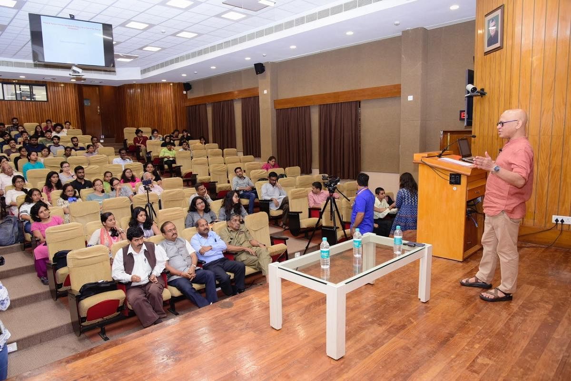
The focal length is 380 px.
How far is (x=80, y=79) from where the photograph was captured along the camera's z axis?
9.90 m

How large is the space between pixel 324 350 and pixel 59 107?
613 inches

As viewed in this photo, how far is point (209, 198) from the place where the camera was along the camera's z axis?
6426 mm

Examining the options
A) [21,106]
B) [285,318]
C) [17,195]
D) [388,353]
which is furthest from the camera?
[21,106]

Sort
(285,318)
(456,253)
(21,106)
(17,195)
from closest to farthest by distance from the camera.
(285,318)
(456,253)
(17,195)
(21,106)

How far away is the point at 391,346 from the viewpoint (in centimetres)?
247

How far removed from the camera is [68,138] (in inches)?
447

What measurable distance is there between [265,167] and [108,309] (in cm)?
599

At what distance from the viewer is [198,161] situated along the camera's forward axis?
29.5 feet

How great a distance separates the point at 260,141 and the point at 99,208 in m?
6.48

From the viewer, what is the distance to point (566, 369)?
7.15 ft

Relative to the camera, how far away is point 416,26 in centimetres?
737

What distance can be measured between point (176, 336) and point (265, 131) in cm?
876

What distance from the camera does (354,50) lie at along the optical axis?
8781 millimetres

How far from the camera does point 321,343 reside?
2539 mm

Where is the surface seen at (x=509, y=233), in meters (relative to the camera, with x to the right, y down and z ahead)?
(1.66, 0.32, 2.85)

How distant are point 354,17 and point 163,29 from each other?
4316 millimetres

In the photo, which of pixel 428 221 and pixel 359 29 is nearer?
pixel 428 221

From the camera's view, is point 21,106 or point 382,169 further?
point 21,106

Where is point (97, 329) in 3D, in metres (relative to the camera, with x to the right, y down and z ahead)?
(-1.89, 1.40, 3.88)

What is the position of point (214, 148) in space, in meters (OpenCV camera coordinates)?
(-2.11, -1.24, 11.48)

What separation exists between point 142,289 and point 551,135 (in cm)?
435
